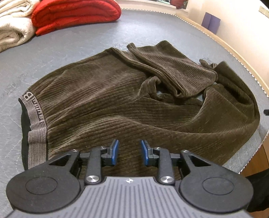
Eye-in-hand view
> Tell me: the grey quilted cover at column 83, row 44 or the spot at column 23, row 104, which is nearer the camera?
spot at column 23, row 104
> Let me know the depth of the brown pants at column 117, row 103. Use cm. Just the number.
28.0
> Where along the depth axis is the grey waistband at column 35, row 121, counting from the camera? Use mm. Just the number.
220
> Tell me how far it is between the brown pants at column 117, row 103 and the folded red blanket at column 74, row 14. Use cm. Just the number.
74.8
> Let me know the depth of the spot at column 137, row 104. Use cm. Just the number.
28.1
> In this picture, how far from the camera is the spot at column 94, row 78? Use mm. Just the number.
327
